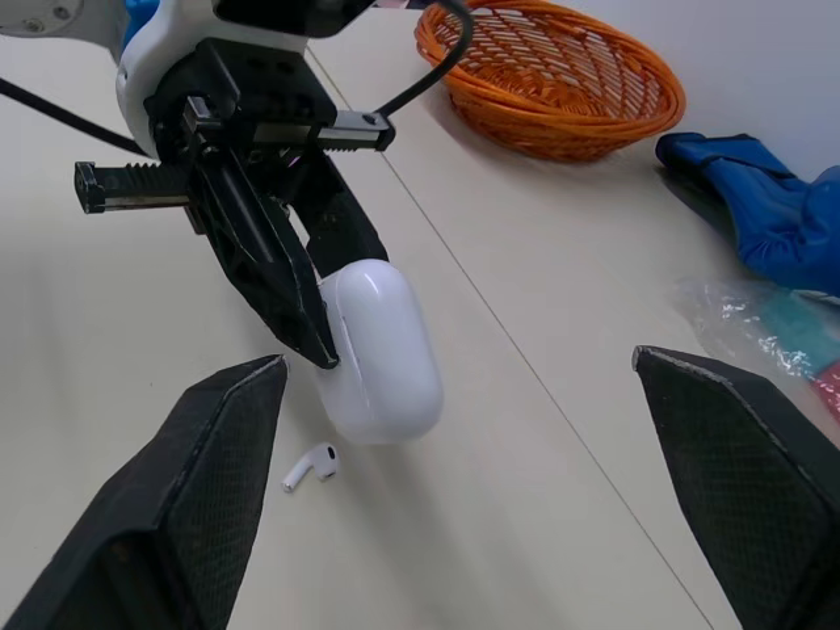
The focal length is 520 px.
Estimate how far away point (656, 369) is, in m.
0.10
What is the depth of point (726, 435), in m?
0.07
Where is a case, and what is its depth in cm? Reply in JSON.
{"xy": [382, 347], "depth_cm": 13.3}
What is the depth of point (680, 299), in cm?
42.0
